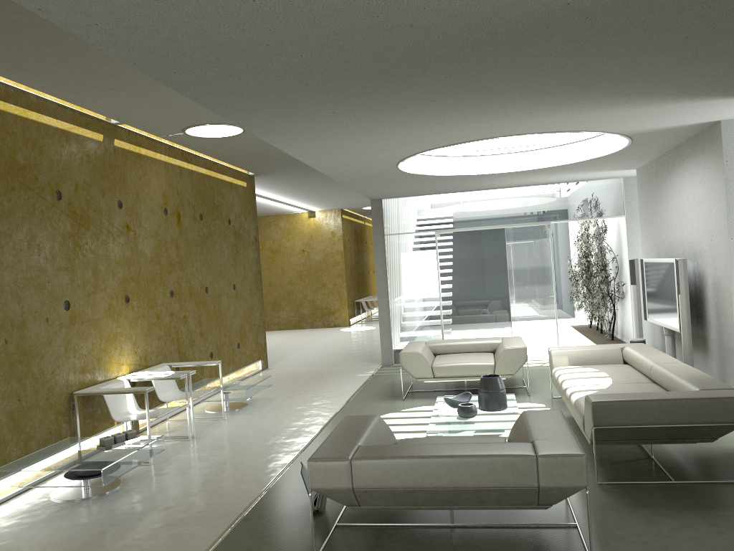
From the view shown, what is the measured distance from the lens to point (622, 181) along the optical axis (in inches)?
380

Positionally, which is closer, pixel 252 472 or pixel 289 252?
pixel 252 472

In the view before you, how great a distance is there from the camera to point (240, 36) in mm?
2937

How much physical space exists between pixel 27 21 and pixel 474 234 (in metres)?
7.18

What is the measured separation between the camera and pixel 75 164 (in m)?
6.03

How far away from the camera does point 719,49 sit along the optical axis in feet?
12.0

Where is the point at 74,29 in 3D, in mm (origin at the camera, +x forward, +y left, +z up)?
(2714, 1250, 1051)

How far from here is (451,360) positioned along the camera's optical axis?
7581 millimetres

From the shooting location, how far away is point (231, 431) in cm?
661

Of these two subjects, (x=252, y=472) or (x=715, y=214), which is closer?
(x=252, y=472)

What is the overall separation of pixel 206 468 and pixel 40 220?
2.56m

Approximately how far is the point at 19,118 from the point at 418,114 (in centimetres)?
335

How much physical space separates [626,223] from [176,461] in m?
7.33

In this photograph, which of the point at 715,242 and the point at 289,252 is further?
the point at 289,252

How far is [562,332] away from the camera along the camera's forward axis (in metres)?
13.0

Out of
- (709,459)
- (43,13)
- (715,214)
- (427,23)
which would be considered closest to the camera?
(43,13)

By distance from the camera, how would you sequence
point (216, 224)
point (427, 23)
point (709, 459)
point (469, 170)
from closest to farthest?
point (427, 23) → point (709, 459) → point (469, 170) → point (216, 224)

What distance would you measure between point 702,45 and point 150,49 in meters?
2.96

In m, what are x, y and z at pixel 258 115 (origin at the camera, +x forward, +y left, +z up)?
(4.41, 0.75, 1.11)

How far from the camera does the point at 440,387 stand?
8.20 meters

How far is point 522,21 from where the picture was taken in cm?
299

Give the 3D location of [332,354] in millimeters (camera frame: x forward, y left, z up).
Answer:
(12099, 662, -1508)

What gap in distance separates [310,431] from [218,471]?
4.20ft
